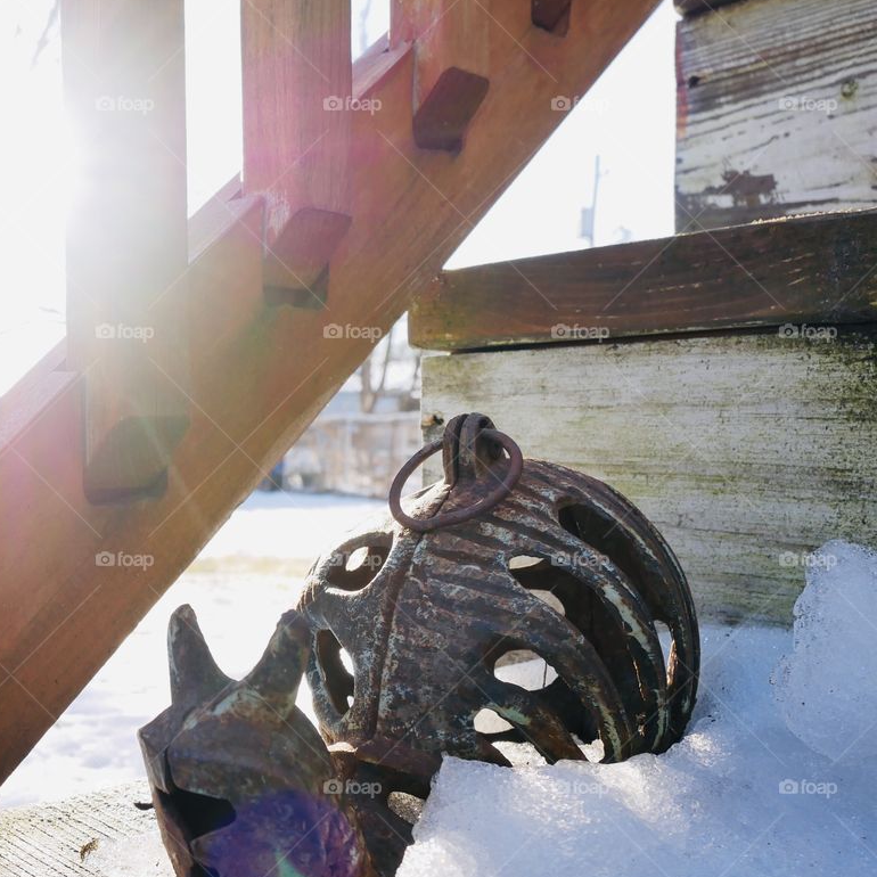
the metal ring handle len (millimeters): 55
the rusty metal figure at (409, 691) distance to camera (millimeters): 556
